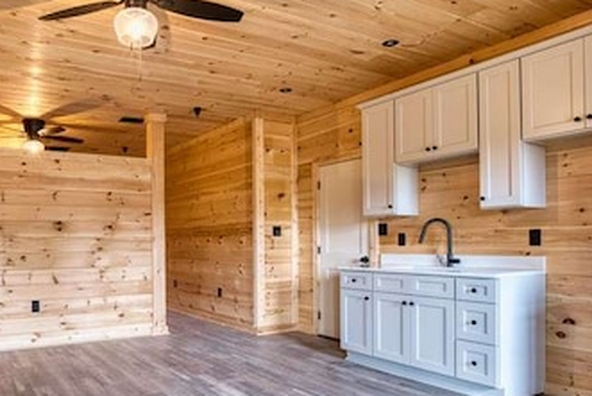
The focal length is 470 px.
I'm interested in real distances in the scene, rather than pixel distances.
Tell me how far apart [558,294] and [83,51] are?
4.05 metres

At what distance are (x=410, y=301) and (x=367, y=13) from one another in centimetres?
218

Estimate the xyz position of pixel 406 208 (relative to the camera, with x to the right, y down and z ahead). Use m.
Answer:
(0.94, 0.13, 4.68)

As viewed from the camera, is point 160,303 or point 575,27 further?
point 160,303

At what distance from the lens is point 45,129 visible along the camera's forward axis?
5.60 metres

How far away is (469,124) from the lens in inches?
162

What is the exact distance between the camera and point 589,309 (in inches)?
146

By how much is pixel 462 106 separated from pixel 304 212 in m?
2.35

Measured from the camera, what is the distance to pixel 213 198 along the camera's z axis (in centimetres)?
660

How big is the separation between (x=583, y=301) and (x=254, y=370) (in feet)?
7.97

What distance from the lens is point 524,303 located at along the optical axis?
373cm

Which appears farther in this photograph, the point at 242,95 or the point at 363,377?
the point at 242,95

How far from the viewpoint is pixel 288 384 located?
366 cm

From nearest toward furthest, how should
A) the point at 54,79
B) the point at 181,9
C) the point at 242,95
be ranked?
the point at 181,9, the point at 54,79, the point at 242,95

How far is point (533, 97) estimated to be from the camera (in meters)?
3.80

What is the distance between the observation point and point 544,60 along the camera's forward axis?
377cm

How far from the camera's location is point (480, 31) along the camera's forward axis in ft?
13.4

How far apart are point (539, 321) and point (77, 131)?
5.84 metres

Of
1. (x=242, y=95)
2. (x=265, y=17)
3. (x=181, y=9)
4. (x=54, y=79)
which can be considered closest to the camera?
(x=181, y=9)

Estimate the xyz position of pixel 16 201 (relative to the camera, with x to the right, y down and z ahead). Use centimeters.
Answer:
(-296, 2, 446)

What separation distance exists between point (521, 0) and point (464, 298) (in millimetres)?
2016

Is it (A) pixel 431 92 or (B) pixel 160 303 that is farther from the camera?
(B) pixel 160 303

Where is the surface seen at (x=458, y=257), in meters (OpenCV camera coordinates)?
(1.30, 0.53, 4.38)
